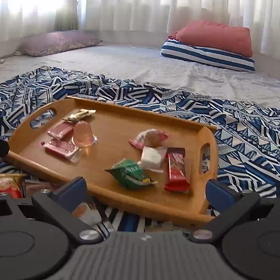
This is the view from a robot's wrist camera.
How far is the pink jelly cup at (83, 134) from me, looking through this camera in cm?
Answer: 35.0 centimetres
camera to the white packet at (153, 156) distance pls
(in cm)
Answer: 31.6 centimetres
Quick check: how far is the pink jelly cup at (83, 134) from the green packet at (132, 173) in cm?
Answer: 13.7 centimetres
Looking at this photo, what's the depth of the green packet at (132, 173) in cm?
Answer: 26.8 centimetres
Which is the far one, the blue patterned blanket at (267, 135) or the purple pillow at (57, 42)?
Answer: the purple pillow
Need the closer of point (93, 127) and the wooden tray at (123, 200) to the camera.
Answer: the wooden tray at (123, 200)
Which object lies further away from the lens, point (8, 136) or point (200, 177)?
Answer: point (8, 136)
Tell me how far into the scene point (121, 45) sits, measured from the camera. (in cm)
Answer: 156.2 centimetres
